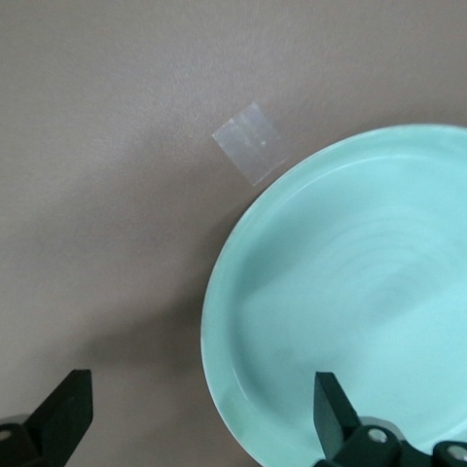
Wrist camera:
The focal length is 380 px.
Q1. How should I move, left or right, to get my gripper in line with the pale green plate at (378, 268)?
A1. Right

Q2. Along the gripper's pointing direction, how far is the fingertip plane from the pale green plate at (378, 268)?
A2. 2.4 centimetres

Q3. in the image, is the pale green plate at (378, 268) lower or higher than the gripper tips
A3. Higher

